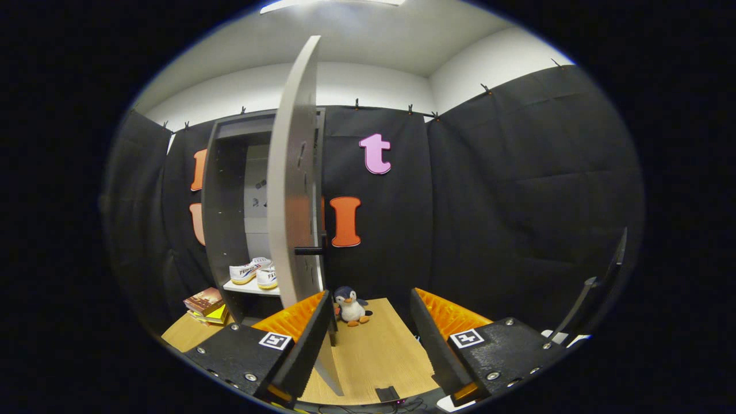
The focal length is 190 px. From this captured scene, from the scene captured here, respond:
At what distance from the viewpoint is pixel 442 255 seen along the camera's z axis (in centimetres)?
102.2

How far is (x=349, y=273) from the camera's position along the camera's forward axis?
3.346ft

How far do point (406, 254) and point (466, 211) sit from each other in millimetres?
436

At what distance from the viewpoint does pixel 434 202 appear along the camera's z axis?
107.4 centimetres

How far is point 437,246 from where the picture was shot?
106.1 cm

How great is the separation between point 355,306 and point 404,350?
1.053 feet

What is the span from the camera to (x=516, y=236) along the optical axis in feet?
2.02

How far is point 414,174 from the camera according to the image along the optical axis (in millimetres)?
1036

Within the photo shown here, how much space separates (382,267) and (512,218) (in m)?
0.74

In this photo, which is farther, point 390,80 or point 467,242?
point 390,80

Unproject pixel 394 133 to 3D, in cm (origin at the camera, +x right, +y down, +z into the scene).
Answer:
(12.4, -54.6, 101.2)

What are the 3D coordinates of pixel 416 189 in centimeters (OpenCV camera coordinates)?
(24.4, -16.3, 104.2)

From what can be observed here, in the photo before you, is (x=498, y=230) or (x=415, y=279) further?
(x=415, y=279)

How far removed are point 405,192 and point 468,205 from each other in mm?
361

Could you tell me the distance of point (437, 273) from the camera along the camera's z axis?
105.4cm

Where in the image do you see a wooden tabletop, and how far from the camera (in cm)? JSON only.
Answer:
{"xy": [379, 344], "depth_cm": 54.9}

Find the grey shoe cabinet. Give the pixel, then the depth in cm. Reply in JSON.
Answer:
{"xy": [227, 230], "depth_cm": 52.2}

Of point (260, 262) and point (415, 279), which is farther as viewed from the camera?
point (415, 279)

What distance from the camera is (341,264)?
1013 mm
